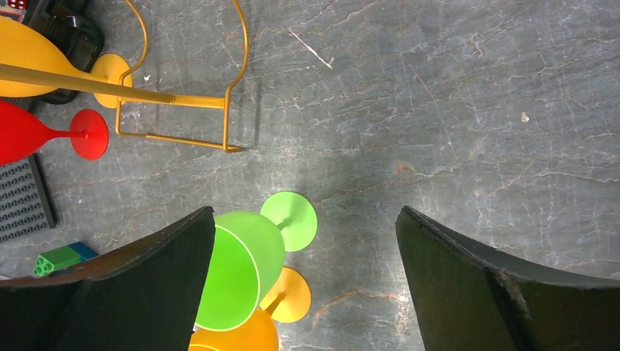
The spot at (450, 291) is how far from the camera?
About 9.4cm
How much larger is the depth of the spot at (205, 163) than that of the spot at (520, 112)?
About 10.8cm
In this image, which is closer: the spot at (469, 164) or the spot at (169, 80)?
The spot at (469, 164)
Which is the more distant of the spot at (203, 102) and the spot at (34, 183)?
The spot at (34, 183)
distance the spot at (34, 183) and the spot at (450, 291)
About 61.2cm
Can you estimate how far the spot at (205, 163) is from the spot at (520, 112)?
About 36.1cm
